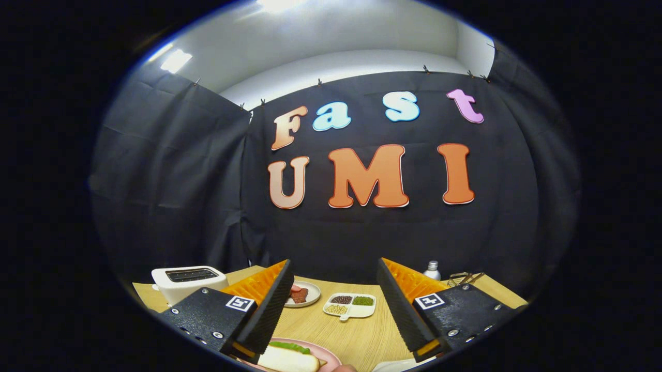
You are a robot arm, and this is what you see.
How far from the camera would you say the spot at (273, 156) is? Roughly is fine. ~104 centimetres
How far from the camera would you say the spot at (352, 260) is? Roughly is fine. ~77 centimetres
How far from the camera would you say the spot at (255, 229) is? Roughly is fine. ~109 centimetres
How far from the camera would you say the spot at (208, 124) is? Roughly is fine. ~92 centimetres
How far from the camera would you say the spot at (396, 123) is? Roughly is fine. ~71 centimetres
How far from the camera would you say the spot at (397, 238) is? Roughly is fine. ~68 centimetres
